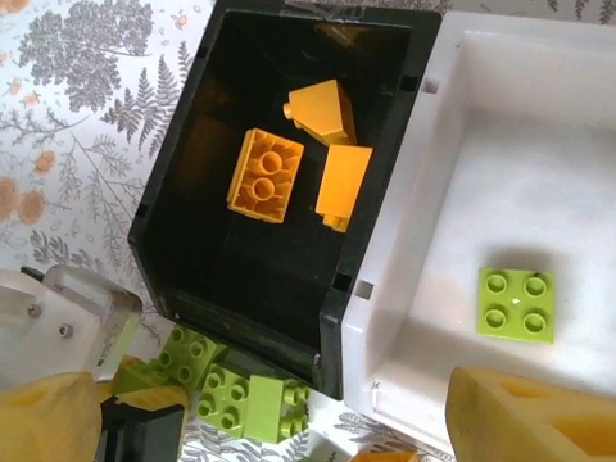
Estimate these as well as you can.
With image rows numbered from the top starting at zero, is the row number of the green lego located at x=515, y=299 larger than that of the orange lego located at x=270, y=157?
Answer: yes
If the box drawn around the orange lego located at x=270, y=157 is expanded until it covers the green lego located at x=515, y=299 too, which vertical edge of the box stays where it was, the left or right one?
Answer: left
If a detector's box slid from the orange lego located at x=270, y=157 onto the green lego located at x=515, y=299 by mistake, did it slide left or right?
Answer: right
